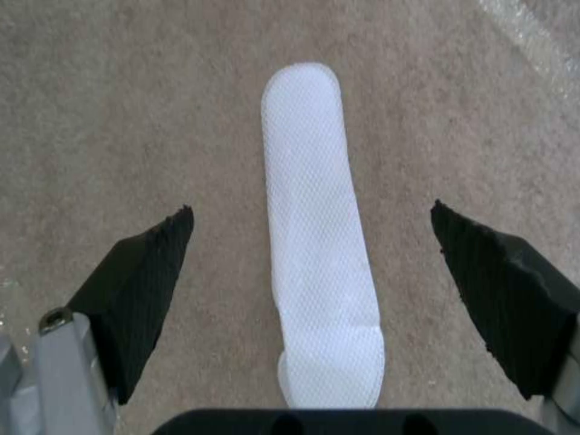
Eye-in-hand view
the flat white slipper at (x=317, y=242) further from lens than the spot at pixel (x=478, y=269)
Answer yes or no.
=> Yes.
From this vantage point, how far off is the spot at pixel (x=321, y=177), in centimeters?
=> Approx. 27.9 centimeters.
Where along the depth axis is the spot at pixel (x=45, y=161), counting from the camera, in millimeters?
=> Approx. 277 millimeters.
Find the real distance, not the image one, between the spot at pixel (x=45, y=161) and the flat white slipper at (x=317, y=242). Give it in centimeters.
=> Approx. 26.3 centimeters.
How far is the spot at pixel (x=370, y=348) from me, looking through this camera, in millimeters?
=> Approx. 253 millimeters.
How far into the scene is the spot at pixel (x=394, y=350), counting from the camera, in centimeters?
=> Approx. 28.7 centimeters.
